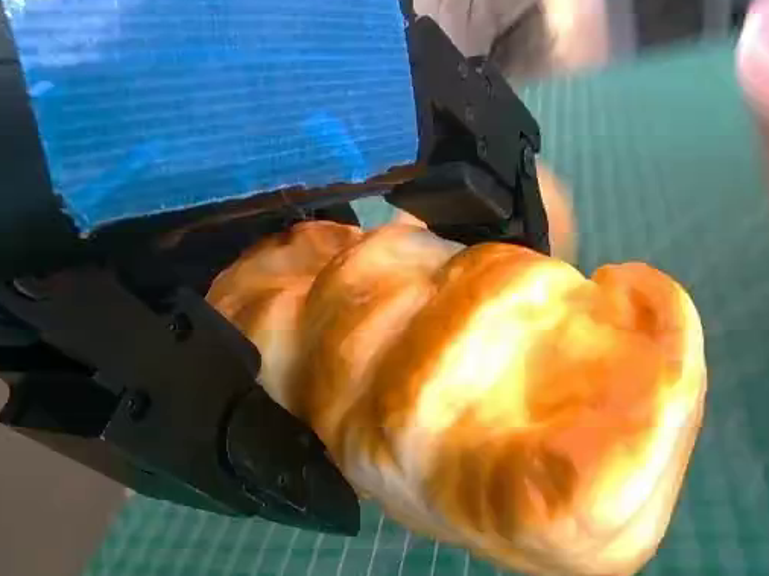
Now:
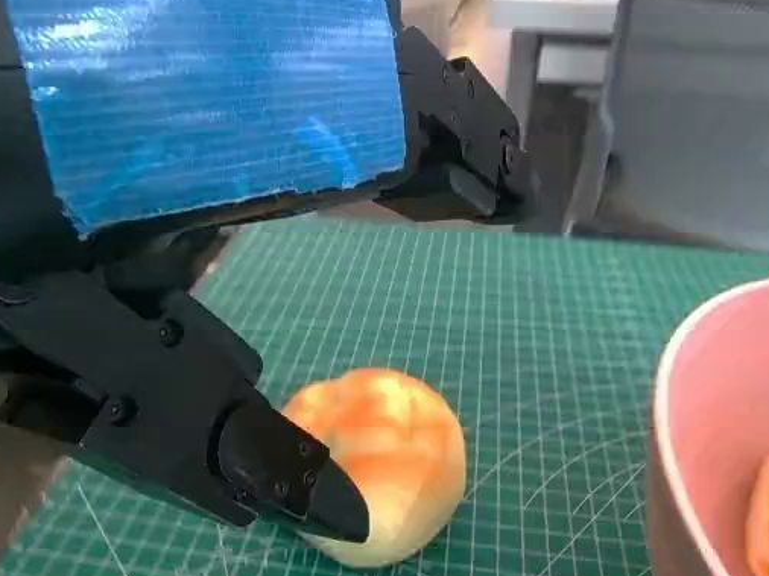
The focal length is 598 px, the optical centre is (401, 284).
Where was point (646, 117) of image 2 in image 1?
out of view
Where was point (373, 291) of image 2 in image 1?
hidden
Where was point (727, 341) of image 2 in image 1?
out of view
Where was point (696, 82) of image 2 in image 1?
out of view
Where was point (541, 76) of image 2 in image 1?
out of view
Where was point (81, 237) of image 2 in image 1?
on the gripper
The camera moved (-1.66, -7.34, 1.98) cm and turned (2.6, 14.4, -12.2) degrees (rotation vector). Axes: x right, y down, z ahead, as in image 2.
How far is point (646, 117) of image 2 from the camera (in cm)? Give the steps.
In image 1: out of view, so can't triangulate
Depth by eye ≈ 94.0 cm
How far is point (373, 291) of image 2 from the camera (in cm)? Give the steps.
In image 1: hidden, so can't triangulate
Depth by eye ≈ 37.1 cm
